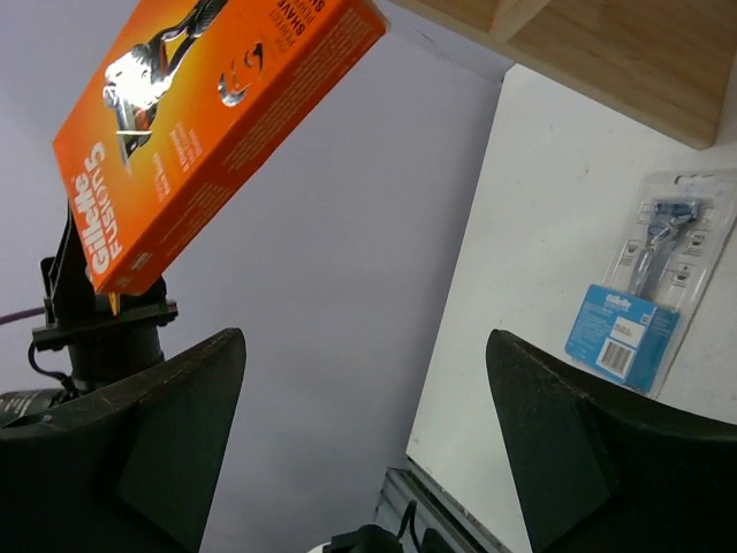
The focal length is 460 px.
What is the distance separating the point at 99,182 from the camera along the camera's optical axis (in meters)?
0.216

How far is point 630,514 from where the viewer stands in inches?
2.61

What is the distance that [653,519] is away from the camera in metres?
0.062

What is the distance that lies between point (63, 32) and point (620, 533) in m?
0.890

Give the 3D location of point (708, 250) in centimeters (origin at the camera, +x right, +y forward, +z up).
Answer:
(25.9, 33.9, 1.8)

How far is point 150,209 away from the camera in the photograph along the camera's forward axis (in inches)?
7.74

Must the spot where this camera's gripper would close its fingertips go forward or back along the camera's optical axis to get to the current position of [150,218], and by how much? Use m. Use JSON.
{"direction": "forward", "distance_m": 0.047}

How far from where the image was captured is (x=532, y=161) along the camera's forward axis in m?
0.640

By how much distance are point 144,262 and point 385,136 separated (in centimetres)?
65.8

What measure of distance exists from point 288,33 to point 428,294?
681mm

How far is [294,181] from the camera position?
76.1 cm

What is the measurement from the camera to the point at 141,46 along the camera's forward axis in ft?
0.669

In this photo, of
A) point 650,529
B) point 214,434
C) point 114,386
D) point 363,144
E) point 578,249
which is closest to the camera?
point 650,529

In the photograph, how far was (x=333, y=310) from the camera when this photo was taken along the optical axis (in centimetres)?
76.8

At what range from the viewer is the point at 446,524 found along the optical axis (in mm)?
561

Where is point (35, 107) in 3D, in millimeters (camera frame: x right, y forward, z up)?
(-493, 667, 249)

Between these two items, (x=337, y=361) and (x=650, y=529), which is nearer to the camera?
(x=650, y=529)

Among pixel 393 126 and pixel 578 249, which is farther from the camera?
pixel 393 126

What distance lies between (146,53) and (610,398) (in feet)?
0.729

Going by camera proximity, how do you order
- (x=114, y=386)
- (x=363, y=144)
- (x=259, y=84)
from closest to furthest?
(x=114, y=386) < (x=259, y=84) < (x=363, y=144)

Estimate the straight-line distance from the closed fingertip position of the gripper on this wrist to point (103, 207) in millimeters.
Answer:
147

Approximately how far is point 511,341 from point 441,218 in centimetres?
72.1

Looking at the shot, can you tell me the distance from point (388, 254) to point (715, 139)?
0.504 meters

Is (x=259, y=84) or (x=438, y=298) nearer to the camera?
(x=259, y=84)

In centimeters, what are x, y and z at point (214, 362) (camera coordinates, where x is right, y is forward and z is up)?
(-4.0, 12.1, -2.3)

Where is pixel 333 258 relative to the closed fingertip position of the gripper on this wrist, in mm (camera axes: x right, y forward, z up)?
(-53, 623, 46)

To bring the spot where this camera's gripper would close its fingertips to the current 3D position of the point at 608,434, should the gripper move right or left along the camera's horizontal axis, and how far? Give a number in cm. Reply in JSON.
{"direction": "right", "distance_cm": 4.2}
